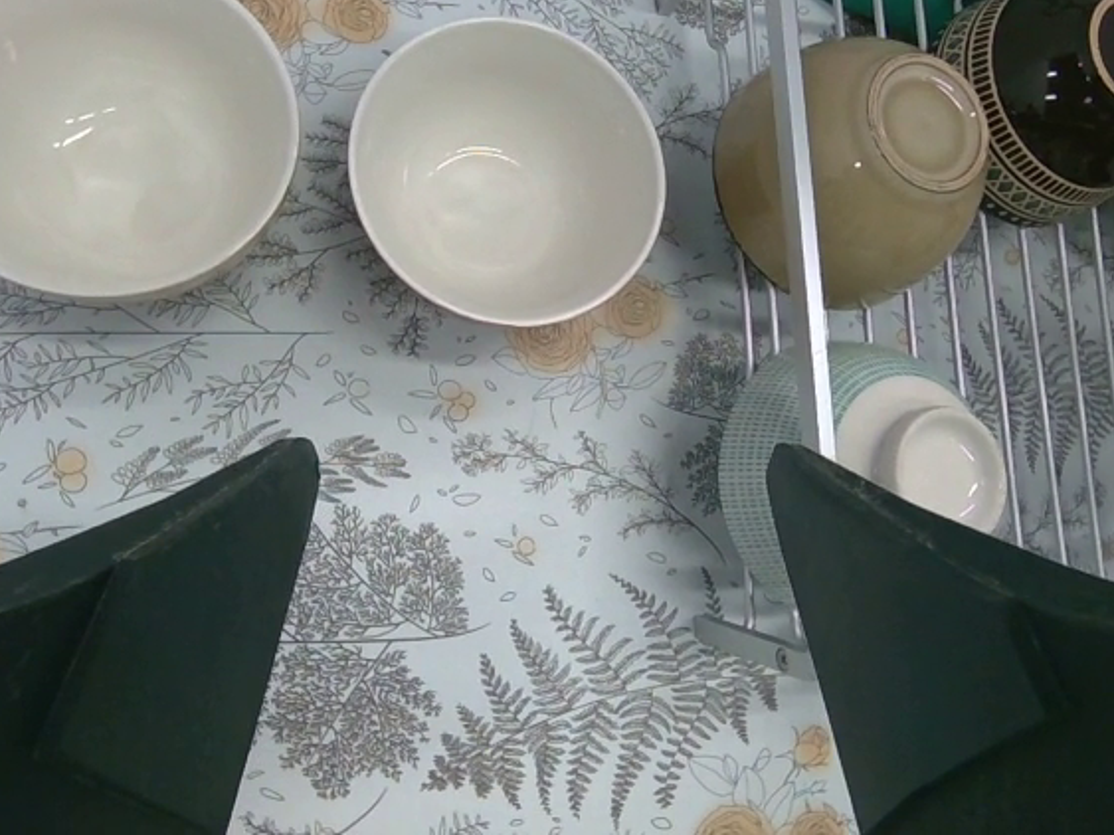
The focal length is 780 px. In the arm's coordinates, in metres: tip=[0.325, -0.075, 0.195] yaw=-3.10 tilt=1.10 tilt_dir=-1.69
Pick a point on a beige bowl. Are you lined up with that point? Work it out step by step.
Beige bowl: at (901, 137)
Where the gripper would land, going straight down: (415, 492)
Error right in the picture ≈ 0.151 m
Error up in the picture ≈ 0.124 m
Picture right, in the arm's axes = (cos(yaw), sin(yaw)) = (cos(-3.10), sin(-3.10)) = (-0.999, -0.042)
Picture up, in the arm's axes = (-sin(yaw), cos(yaw)) = (0.042, -0.999)
Move = error right · picture right + error up · picture up = 0.151 · (-0.999, -0.042) + 0.124 · (0.042, -0.999) = (-0.146, -0.130) m
Target = tip + move = (0.325, -0.075) + (-0.146, -0.130) = (0.179, -0.205) m
Length of the move = √((-0.146)² + (-0.130)²) = 0.195 m
Lined up (within 0.02 m)? 0.195 ≥ 0.02, so no
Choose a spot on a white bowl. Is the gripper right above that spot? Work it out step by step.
White bowl: at (509, 167)
Where the gripper would land, going straight down: (415, 492)
Error right in the picture ≈ 0.032 m
Error up in the picture ≈ 0.138 m
Picture right, in the arm's axes = (cos(yaw), sin(yaw)) = (cos(-3.10), sin(-3.10)) = (-0.999, -0.042)
Picture up, in the arm's axes = (-sin(yaw), cos(yaw)) = (0.042, -0.999)
Move = error right · picture right + error up · picture up = 0.032 · (-0.999, -0.042) + 0.138 · (0.042, -0.999) = (-0.026, -0.139) m
Target = tip + move = (0.325, -0.075) + (-0.026, -0.139) = (0.299, -0.214) m
Length of the move = √((-0.026)² + (-0.139)²) = 0.141 m
Lined up (within 0.02 m)? 0.141 ≥ 0.02, so no
